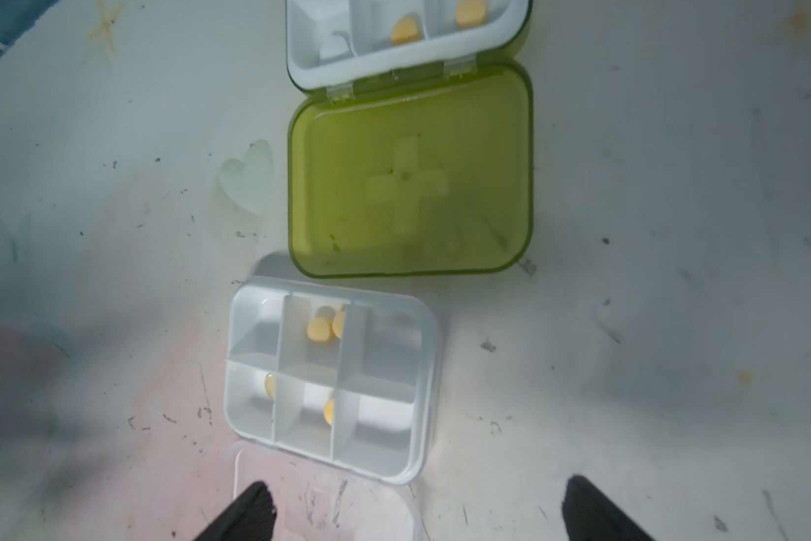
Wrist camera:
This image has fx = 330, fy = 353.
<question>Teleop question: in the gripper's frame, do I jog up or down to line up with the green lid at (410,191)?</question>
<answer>Up.</answer>
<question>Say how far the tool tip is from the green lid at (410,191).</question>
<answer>0.102m.</answer>
